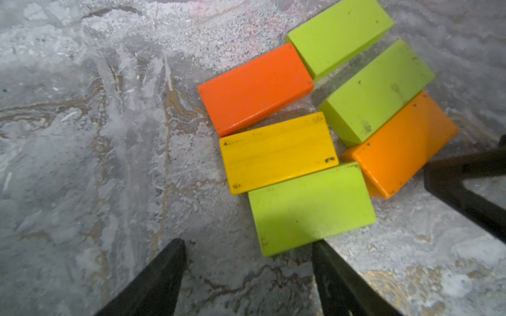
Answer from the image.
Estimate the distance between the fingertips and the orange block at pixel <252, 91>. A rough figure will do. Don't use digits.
Eight centimetres.
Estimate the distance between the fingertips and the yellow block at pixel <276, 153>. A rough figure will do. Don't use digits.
Five centimetres.
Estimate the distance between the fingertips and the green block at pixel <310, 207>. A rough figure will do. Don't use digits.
Four centimetres.
